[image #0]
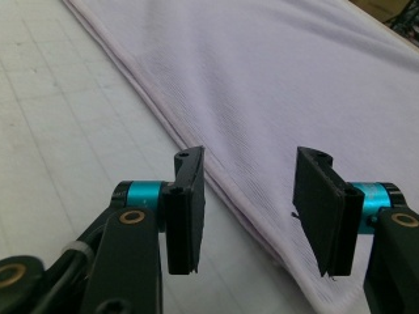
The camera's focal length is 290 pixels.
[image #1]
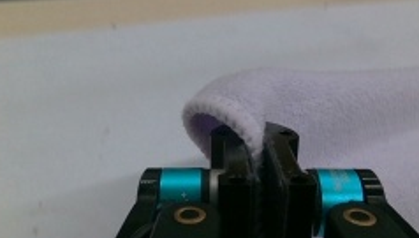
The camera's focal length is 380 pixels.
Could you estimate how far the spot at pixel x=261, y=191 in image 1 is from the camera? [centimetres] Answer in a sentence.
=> The spot at pixel x=261, y=191 in image 1 sits about 9.1 cm away.
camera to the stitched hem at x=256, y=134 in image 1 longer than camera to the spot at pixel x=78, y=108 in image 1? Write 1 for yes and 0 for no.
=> 0
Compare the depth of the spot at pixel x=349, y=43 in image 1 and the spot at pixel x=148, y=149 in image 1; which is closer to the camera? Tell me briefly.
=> The spot at pixel x=148, y=149 in image 1 is nearer.
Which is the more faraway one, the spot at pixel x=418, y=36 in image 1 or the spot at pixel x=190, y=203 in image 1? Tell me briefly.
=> I think the spot at pixel x=418, y=36 in image 1.
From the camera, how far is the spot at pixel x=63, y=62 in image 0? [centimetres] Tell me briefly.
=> Depth: 16.8 cm.
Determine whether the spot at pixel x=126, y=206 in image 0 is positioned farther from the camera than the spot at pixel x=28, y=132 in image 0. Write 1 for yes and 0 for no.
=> 0
